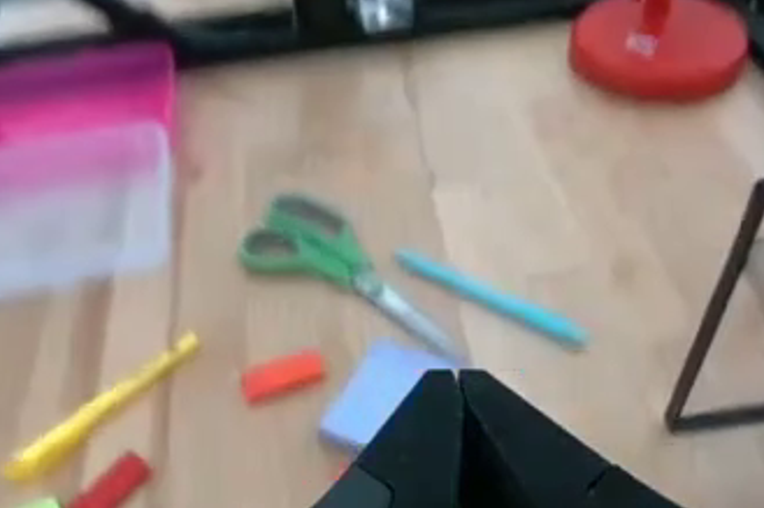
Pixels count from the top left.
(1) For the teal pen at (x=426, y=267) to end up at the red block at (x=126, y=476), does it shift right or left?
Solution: left
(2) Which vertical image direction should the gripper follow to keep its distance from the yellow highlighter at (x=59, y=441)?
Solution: up
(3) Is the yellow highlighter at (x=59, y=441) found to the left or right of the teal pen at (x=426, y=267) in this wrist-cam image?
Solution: left
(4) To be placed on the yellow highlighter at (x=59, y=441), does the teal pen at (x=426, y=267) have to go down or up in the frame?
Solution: down
